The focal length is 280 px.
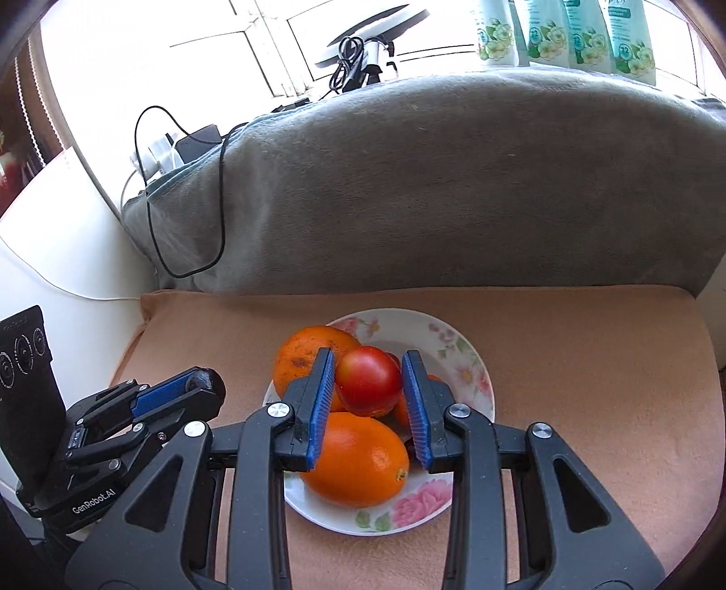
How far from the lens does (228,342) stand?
31.9 centimetres

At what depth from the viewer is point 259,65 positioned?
690 millimetres

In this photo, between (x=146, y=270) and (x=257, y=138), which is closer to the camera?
(x=257, y=138)

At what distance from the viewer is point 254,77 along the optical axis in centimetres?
70.8

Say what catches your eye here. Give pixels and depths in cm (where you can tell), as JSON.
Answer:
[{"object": "floral white plate", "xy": [458, 349], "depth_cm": 19.3}, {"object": "red tomato-like fruit", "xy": [368, 381], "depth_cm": 11.7}, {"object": "white wall panel", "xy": [54, 253]}, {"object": "grey blanket-covered bulk", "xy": [431, 182], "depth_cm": 16.8}]

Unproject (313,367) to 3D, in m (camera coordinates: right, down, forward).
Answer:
(-0.020, 0.031, 0.104)

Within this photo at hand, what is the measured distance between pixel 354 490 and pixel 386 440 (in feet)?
0.116

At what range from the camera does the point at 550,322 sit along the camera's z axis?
0.195 metres

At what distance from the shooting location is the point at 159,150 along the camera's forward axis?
0.270m

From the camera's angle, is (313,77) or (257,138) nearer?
(257,138)

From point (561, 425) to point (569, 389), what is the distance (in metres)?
0.029

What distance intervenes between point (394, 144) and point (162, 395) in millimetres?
211

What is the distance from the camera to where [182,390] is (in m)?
0.135

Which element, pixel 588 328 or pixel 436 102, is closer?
pixel 436 102

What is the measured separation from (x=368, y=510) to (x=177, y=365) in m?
0.331

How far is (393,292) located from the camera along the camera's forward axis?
0.265 m

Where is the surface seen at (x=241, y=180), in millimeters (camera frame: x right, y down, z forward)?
(-109, -93, 215)

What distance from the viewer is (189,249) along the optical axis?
0.311 meters
